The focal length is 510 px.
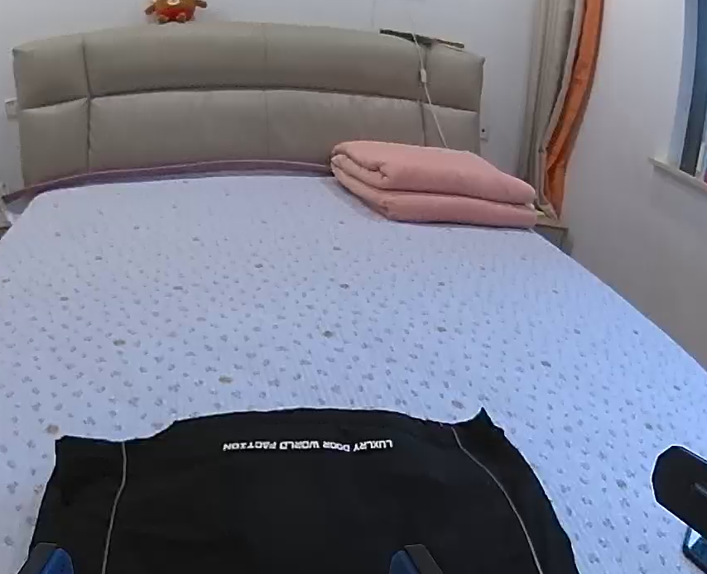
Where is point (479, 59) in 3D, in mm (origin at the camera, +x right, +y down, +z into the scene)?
(634, -1095, 2221)

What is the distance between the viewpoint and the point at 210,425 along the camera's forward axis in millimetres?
513

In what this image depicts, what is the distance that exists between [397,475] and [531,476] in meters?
0.16

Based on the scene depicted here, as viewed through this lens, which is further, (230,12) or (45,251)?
(230,12)

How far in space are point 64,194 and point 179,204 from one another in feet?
1.62

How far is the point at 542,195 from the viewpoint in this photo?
8.539 feet

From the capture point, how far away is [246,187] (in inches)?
72.46

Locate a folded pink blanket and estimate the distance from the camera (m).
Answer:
(437, 180), 1.662 m

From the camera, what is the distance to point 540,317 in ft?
3.81

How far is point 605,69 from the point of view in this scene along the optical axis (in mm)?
2140

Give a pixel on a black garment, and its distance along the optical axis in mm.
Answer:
(296, 553), 371 mm

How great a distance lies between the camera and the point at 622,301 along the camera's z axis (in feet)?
4.59

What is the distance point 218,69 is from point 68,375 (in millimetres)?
1606

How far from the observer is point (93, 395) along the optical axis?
2.235ft

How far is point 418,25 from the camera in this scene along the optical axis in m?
2.29

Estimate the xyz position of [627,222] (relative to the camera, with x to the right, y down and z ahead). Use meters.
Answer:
(1.294, -0.370, 2.171)

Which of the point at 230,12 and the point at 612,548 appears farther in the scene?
the point at 230,12

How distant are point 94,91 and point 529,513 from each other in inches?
81.62

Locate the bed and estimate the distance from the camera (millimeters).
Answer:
(247, 313), 967 millimeters

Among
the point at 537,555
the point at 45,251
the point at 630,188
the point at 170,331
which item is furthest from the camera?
the point at 630,188
